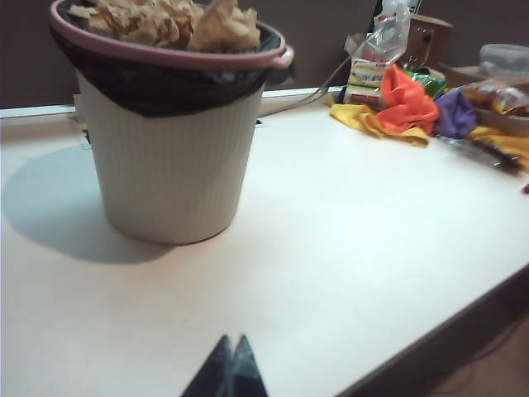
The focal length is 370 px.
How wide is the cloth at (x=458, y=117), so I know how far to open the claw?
3.8 in

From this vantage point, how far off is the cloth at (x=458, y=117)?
37.9 in

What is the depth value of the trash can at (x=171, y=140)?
15.5 in

